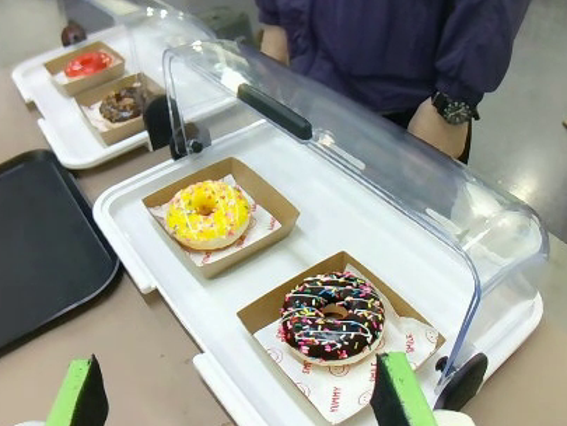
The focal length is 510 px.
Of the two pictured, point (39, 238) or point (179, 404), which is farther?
point (39, 238)

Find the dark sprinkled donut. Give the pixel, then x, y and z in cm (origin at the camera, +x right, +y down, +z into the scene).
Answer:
(332, 317), at (4.3, 9.0, 43.1)

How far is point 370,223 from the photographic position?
22.52 inches

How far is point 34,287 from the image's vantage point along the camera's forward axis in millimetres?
525

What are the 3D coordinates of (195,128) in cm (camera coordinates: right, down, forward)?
(-11.2, -10.8, 63.2)

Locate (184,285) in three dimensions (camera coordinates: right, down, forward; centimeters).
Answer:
(-10.3, 7.5, 51.6)

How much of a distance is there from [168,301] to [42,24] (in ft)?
11.02

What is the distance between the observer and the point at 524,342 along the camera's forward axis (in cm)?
44.3

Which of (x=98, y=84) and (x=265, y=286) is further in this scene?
(x=98, y=84)

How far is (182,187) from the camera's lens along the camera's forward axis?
60.5 cm

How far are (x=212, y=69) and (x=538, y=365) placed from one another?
42.2 centimetres

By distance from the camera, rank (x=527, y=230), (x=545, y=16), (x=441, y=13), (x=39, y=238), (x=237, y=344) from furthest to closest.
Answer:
(x=545, y=16)
(x=441, y=13)
(x=39, y=238)
(x=237, y=344)
(x=527, y=230)

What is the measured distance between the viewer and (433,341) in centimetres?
41.8

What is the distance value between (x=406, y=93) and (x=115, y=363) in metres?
0.56

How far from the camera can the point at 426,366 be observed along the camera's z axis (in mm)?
412

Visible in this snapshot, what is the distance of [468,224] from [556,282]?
1.41m

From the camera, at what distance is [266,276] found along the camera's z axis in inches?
20.50

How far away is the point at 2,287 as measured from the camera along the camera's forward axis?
1.725 feet
